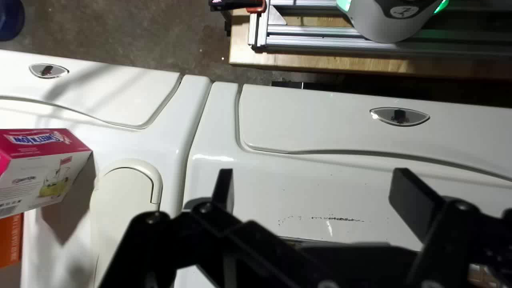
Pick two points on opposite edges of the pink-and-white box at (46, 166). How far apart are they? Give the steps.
True size ~ 13.4 cm
Edge pixels: (46, 129), (46, 205)
Size in pixels = 205 - 129 = 76 px
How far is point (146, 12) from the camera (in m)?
1.527
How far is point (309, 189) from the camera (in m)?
0.479
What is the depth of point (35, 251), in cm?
57.5
